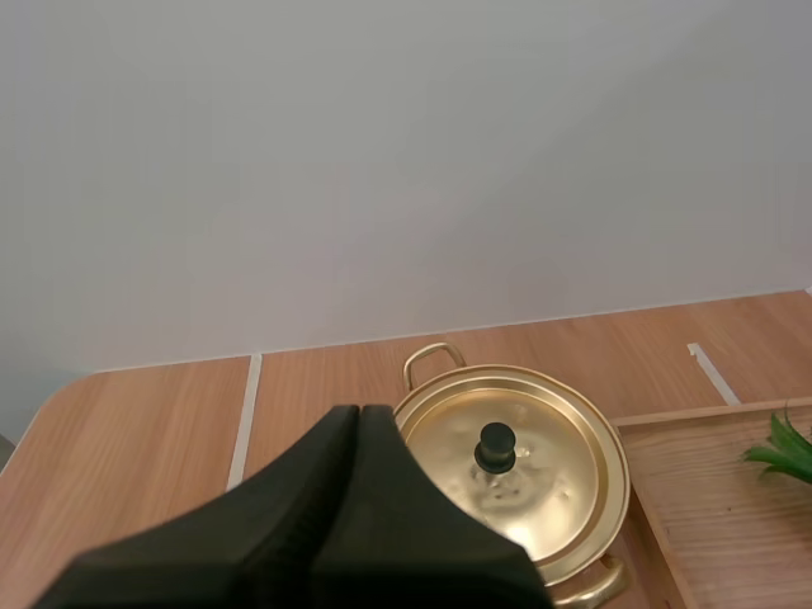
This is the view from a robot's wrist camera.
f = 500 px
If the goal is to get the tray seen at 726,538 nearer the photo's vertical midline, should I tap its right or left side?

Right

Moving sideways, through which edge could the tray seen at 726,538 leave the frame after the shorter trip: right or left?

Right

